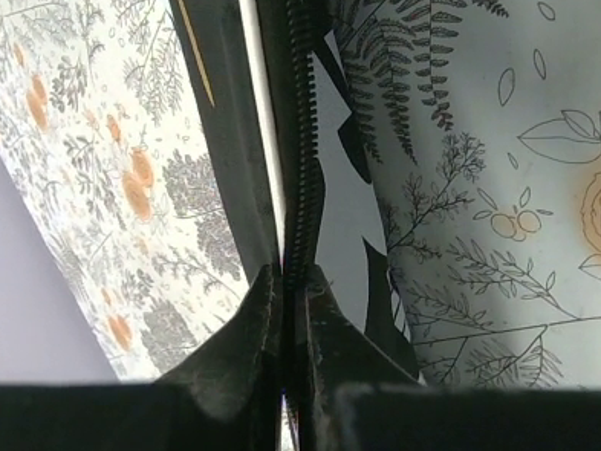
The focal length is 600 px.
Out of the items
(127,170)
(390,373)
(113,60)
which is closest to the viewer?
(390,373)

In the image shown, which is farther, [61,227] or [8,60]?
[61,227]

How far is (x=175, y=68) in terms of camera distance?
1.083ft

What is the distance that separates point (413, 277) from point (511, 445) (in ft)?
0.740

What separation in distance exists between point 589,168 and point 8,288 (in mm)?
780

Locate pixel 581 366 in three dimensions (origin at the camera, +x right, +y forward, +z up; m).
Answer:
(0.097, 0.208, -0.049)

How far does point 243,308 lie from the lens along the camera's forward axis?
11.1 centimetres

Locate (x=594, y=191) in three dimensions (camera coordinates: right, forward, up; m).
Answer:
(0.087, 0.176, 0.010)

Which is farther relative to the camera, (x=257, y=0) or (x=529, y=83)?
(x=529, y=83)

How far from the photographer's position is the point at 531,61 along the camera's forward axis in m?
0.173

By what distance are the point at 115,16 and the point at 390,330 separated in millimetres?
250

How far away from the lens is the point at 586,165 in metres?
0.175

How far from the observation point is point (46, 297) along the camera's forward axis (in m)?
0.811

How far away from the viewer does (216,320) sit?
1.443 ft

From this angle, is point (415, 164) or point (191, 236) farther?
point (191, 236)

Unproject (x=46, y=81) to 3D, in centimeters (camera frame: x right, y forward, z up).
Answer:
(-21.6, 50.2, 12.2)

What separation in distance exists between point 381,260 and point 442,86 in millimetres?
79

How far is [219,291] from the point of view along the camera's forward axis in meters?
0.414

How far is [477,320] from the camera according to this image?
0.237 m

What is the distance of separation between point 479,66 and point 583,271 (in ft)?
0.239

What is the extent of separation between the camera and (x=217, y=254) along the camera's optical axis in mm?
391

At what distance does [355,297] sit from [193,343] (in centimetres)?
30.3

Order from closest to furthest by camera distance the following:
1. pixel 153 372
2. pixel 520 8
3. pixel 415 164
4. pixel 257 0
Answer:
1. pixel 257 0
2. pixel 520 8
3. pixel 415 164
4. pixel 153 372
